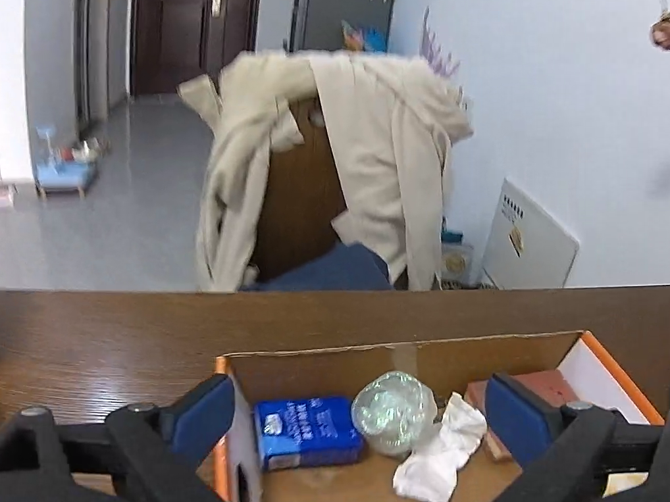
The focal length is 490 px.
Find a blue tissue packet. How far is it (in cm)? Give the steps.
Location: (310, 431)
Edge pixels: (256, 437), (355, 428)
Span in pixels = sqrt((355 - 256)^2 + (437 - 428)^2) = 99 px
Actual span: about 7.3 cm
Depth = focal length * actual span / span in pixels = 490 * 7.3 / 99 = 36.1 cm
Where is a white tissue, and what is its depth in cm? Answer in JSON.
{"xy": [428, 476], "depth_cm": 33.7}
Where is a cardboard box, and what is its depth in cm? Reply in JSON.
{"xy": [362, 488], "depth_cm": 33.5}
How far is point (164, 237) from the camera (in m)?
2.064
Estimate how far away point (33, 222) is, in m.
2.004
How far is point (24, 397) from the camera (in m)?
0.341
